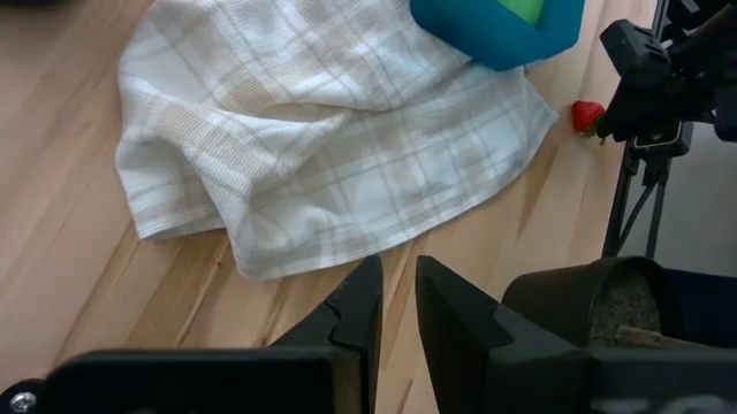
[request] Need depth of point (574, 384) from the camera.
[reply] It's about 0.039 metres away.
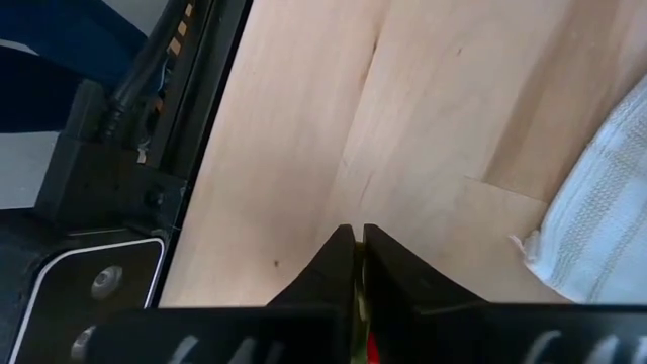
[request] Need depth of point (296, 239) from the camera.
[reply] It's about 0.122 metres away.
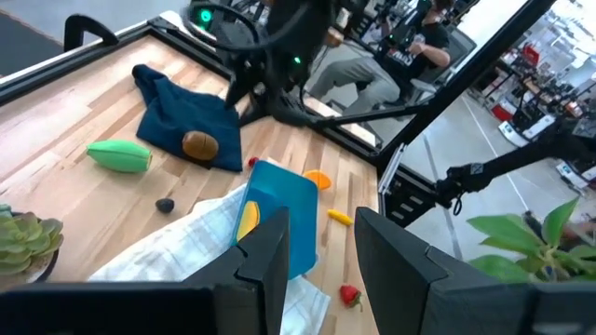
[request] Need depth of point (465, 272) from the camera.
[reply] It's about 0.062 metres away.
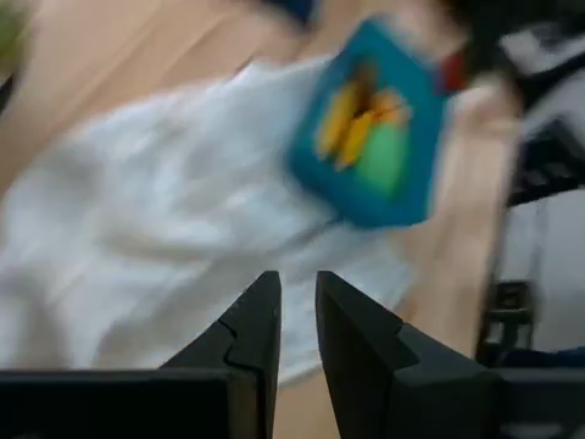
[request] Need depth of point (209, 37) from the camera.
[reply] It's about 0.374 metres away.
